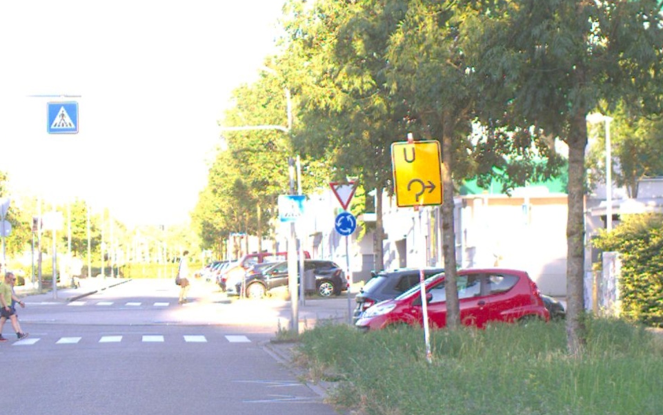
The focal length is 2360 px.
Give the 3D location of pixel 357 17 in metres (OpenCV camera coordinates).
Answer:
(0.41, -3.04, 38.40)

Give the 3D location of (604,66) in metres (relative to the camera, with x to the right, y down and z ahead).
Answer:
(2.79, -1.43, 24.47)

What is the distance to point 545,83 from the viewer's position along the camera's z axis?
86.8 feet

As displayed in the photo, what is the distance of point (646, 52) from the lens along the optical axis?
1014 inches

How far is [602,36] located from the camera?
2440cm

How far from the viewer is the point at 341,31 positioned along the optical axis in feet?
122

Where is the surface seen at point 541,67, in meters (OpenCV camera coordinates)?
(2.16, -1.43, 24.63)

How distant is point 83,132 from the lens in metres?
59.5

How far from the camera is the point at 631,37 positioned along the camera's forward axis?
1015 inches

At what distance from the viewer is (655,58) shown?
79.8 ft

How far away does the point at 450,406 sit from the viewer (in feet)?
62.5

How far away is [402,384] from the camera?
23.0 meters
